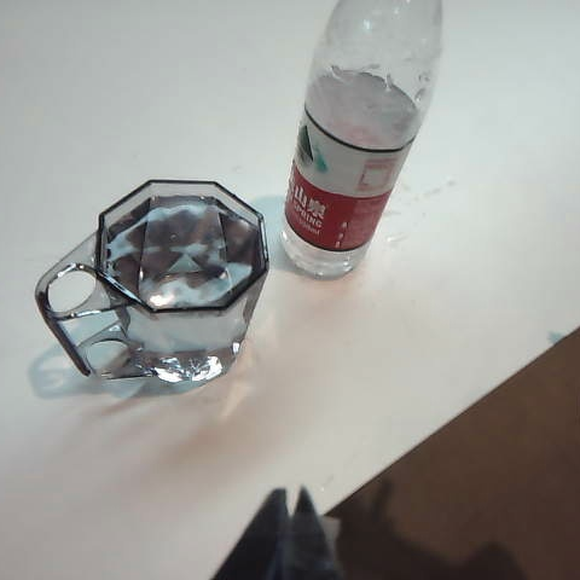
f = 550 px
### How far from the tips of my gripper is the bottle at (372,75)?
Around 22.7 centimetres, I'd say.

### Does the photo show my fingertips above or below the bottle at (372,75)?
The fingertips appear below the bottle at (372,75) in the photo.

